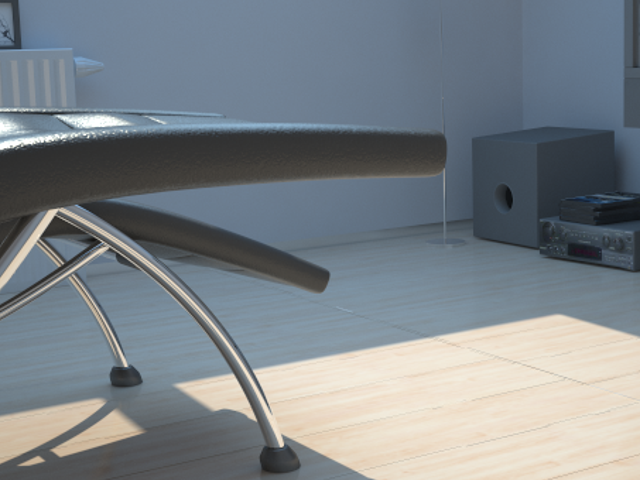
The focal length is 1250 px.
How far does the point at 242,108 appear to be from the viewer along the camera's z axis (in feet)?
15.5

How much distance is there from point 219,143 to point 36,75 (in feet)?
10.2

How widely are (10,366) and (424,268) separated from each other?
5.42 ft

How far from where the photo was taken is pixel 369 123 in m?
5.01

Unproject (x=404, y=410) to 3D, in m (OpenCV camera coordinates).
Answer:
(0.18, 0.37, 2.72)

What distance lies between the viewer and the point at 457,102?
5222mm

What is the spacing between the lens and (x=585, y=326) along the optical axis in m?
3.43

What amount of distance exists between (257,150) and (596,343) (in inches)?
85.6

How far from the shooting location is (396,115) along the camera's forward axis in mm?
5070

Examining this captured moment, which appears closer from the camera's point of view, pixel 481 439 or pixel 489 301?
pixel 481 439

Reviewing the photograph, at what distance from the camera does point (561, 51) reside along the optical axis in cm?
515

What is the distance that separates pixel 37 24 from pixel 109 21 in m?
0.26

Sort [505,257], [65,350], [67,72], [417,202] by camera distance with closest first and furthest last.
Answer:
[65,350]
[67,72]
[505,257]
[417,202]

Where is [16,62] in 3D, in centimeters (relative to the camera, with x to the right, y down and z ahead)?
(-99, -58, 415)

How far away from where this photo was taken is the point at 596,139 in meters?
4.79

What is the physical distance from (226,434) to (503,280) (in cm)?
176

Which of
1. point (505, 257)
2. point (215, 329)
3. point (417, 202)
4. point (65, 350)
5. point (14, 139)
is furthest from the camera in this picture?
point (417, 202)

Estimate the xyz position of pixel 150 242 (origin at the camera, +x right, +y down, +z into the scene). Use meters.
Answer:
(-0.30, 0.00, 2.25)

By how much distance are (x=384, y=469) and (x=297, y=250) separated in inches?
102

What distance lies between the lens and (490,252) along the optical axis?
185 inches

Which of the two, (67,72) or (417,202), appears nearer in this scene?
(67,72)

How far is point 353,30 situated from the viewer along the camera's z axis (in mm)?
4925

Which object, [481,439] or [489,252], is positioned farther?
[489,252]
